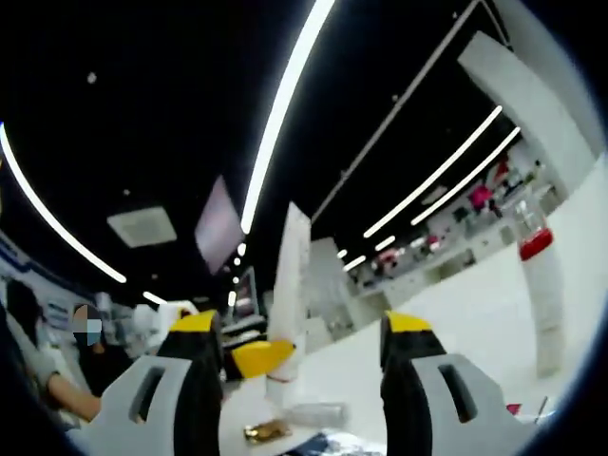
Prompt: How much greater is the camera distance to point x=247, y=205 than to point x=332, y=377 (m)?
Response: 2.49

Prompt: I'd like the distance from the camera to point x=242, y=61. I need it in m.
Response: 1.37

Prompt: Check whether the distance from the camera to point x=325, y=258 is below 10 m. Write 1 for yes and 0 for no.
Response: 1

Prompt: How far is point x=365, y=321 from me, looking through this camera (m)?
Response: 3.11

